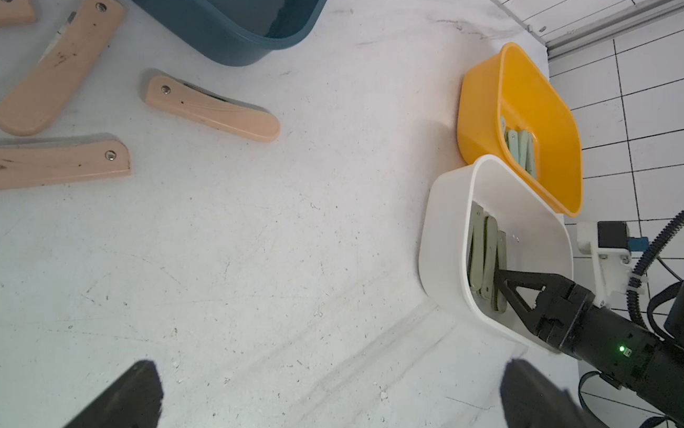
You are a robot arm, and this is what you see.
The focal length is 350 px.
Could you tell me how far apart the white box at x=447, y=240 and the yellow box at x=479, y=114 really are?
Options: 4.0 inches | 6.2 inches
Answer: 6.2 inches
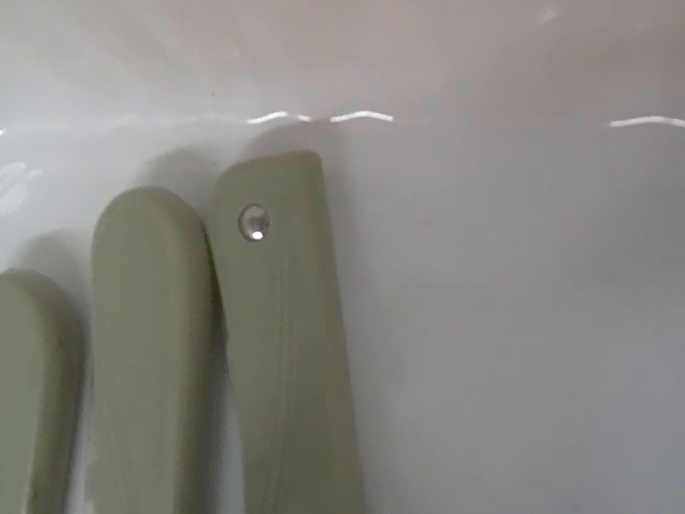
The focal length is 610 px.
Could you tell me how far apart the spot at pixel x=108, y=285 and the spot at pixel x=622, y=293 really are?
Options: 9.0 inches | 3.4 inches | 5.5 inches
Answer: 3.4 inches
